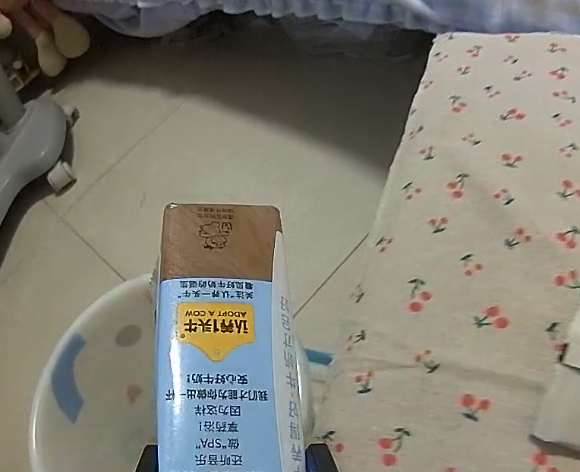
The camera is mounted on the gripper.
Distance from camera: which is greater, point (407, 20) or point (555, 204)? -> point (407, 20)
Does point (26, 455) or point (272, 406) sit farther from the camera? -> point (26, 455)
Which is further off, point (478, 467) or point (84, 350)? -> point (84, 350)
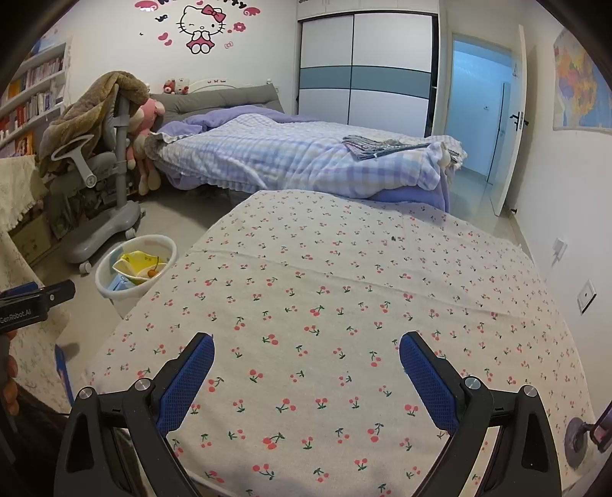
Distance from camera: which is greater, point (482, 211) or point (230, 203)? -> point (482, 211)
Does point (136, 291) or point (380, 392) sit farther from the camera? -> point (136, 291)
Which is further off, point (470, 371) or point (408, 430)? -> point (470, 371)
